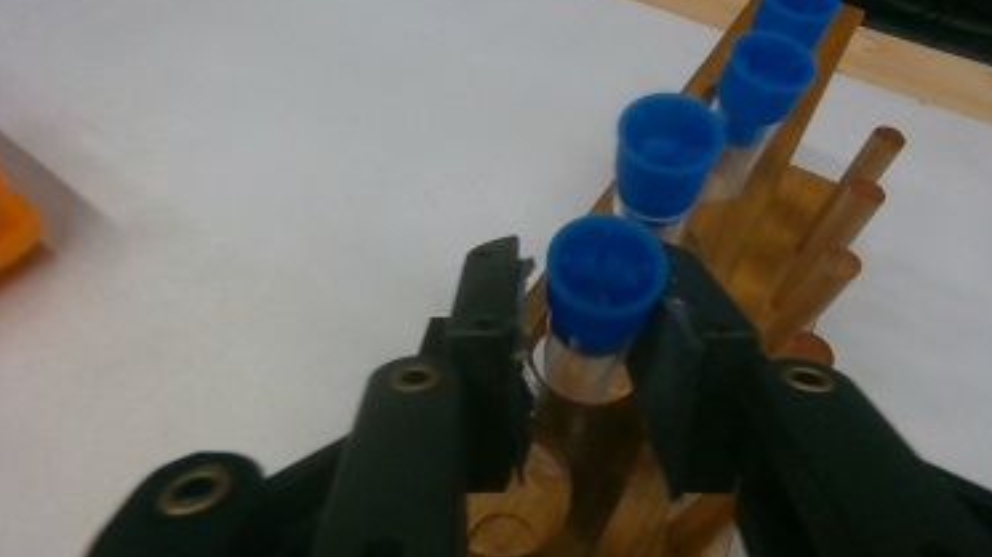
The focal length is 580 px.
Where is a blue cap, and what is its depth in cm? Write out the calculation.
Location: (609, 265)
Opposite edges: (608, 217), (608, 353)
Apparent size = 353 - 217 = 136 px
True size ≈ 2.1 cm
Distance from the camera = focal length · true size / apparent size = 580 · 2.1 / 136 = 9.0 cm
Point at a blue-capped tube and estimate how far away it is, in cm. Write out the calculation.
Location: (769, 67)
Opposite edges: (715, 98), (772, 134)
Apparent size = √((772 - 715)² + (134 - 98)²) = 67 px
True size ≈ 1.4 cm
Distance from the camera = focal length · true size / apparent size = 580 · 1.4 / 67 = 12.1 cm
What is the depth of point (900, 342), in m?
0.212
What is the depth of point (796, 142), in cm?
15.4
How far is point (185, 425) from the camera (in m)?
0.188
